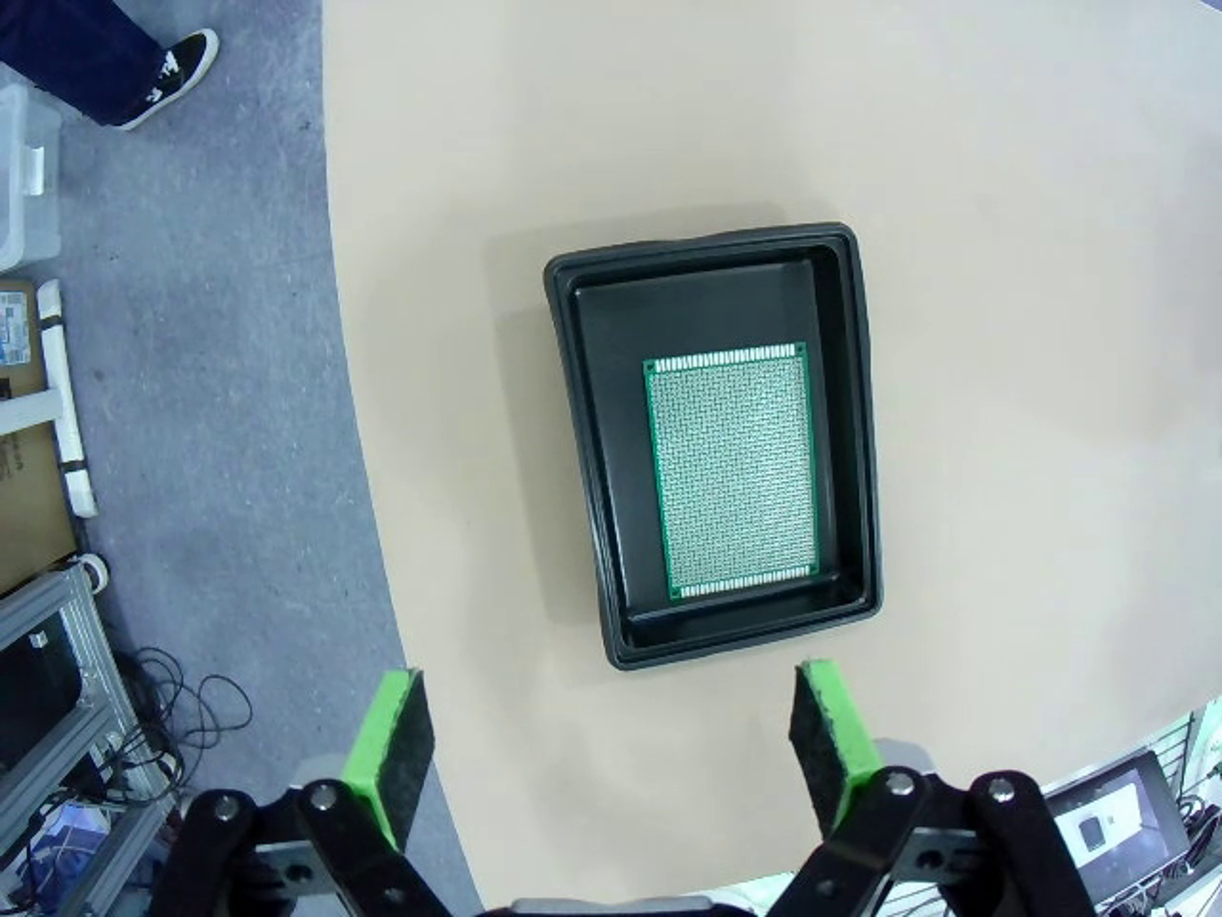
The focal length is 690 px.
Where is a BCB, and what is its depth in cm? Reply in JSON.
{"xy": [732, 474], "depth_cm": 32.7}
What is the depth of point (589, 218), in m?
0.296
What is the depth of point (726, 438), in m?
0.323
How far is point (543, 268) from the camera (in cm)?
29.9
